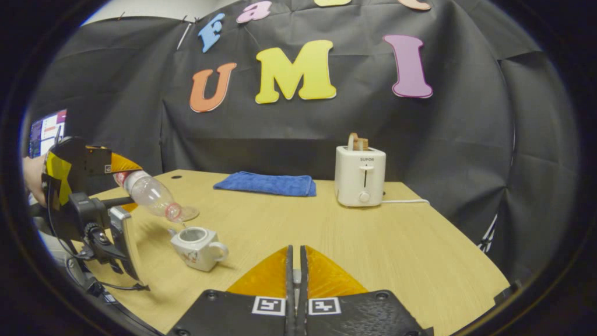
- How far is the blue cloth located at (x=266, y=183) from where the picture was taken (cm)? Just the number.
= 63.4
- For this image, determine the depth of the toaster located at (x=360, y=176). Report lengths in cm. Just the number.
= 44.2
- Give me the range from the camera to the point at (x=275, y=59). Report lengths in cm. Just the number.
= 68.8
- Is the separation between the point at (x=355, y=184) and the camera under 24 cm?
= No.
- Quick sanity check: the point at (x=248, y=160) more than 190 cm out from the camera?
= No.
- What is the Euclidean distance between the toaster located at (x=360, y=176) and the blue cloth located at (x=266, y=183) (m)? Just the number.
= 0.329
